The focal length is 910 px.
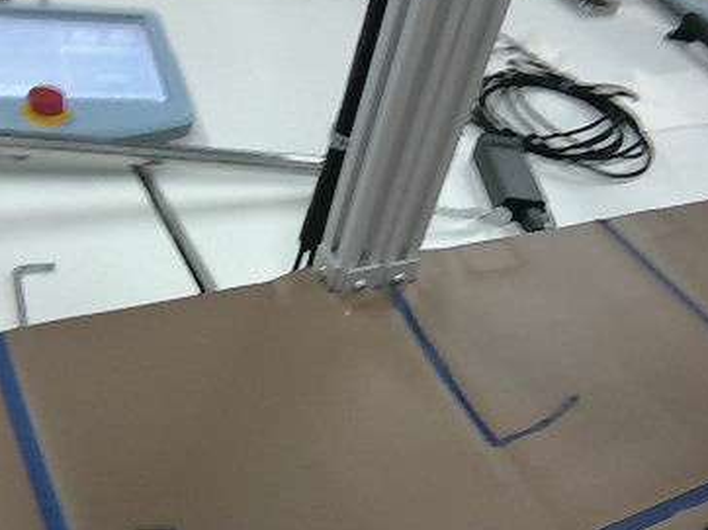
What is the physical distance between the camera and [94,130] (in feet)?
2.227

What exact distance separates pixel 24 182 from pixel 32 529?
0.278m

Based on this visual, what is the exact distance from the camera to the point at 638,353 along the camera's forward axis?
0.540 meters

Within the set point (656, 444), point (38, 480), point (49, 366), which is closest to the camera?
point (38, 480)

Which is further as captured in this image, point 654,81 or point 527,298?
point 654,81

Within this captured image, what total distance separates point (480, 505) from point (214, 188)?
0.306 meters

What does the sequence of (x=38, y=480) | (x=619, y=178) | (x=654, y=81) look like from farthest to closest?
1. (x=654, y=81)
2. (x=619, y=178)
3. (x=38, y=480)

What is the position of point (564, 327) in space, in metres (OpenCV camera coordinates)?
(0.125, 0.037, 0.540)

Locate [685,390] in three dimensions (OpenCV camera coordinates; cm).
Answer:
(19.4, 7.3, 52.9)

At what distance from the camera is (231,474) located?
1.446 ft

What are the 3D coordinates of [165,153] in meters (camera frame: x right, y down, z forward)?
(-0.137, -0.081, 0.662)

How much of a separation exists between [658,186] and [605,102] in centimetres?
14.7

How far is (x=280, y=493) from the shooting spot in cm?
44.0

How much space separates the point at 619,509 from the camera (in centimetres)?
47.1

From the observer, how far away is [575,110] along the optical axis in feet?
2.983

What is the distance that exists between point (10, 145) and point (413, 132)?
0.997 feet

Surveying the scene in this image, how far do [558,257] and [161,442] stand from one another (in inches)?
10.92

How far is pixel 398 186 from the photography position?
1.660 feet

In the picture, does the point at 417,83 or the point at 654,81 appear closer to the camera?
the point at 417,83

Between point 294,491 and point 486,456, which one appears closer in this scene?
point 294,491

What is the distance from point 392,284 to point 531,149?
318 mm

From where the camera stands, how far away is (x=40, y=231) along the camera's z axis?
0.571m

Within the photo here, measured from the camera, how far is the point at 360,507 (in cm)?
44.4
